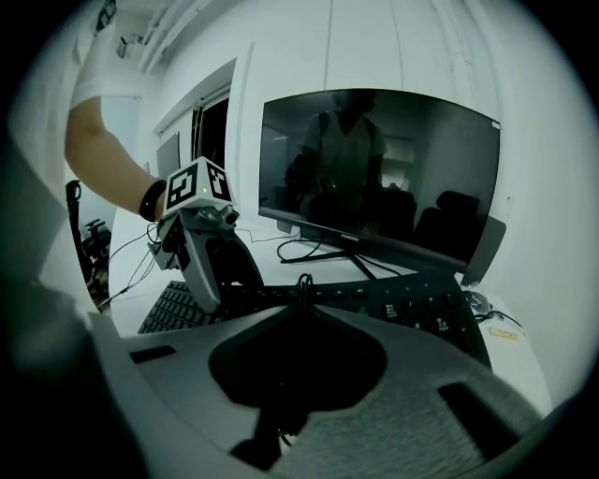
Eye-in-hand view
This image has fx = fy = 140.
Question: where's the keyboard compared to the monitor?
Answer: the keyboard is in front of the monitor on the desk.

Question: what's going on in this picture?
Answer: a fisheye view of a white desk with a dark monitor and a black keyboard, while someone's arm reaches in by a handheld device with black and white markers on it.

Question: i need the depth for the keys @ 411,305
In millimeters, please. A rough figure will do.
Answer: 95 mm.

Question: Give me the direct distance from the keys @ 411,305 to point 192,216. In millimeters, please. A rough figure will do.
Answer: 239 mm.

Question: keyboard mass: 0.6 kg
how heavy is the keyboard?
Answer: 0.6 kg

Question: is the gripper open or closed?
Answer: hard to tell from here

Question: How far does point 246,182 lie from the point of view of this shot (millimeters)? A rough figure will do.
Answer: 742 mm.

